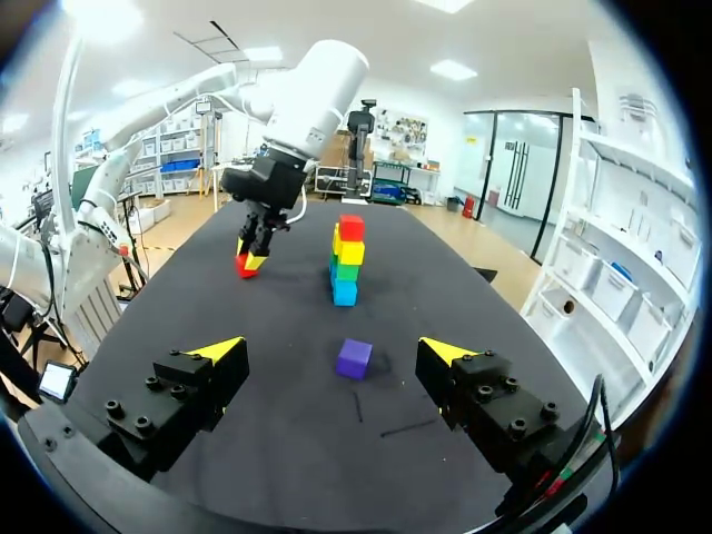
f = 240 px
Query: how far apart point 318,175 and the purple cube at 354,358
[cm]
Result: 413 cm
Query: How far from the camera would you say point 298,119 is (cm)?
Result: 27 cm
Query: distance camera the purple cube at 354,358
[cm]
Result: 22 cm
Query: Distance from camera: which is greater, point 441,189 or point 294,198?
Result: point 441,189
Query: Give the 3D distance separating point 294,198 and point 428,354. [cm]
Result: 30 cm
